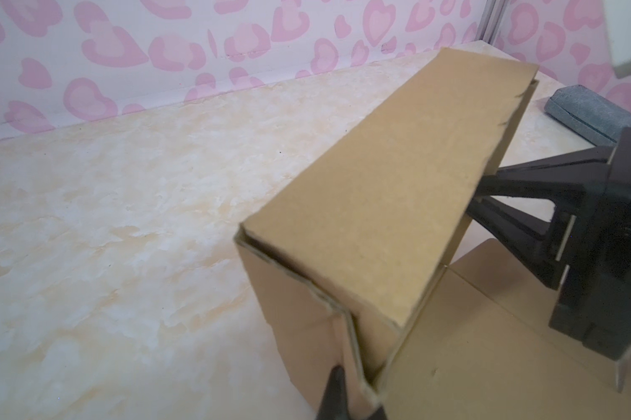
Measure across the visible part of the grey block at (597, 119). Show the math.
Real size ≈ 6.4 cm
Opposite edges: (586, 139), (608, 101)
Size in the image = sqrt((608 - 586)^2 + (139 - 101)^2) = 44 px
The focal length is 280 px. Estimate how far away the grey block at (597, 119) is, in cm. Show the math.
Depth = focal length * real size / size in the image = 280 * 6.4 / 44 = 40.7 cm
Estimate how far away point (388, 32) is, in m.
0.564
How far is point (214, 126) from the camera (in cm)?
40.5
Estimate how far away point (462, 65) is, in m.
0.147
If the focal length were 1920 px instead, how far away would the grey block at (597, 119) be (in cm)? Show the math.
Depth = focal length * real size / size in the image = 1920 * 6.4 / 44 = 279.3 cm
